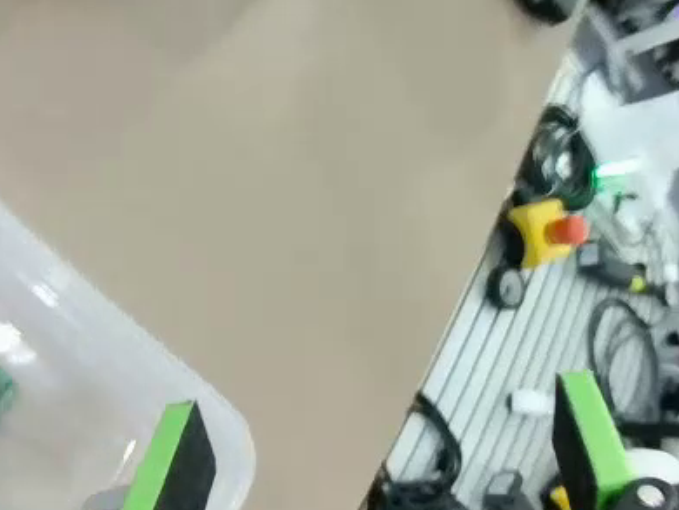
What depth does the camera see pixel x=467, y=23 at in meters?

0.626 m

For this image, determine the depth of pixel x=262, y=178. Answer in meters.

0.458 m

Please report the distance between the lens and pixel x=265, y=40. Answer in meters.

0.473 m

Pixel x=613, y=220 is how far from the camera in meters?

0.977 m

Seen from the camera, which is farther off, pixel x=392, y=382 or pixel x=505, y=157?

Pixel x=505, y=157

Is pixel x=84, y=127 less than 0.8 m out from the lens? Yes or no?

Yes

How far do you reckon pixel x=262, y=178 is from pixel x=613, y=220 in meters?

0.727 m

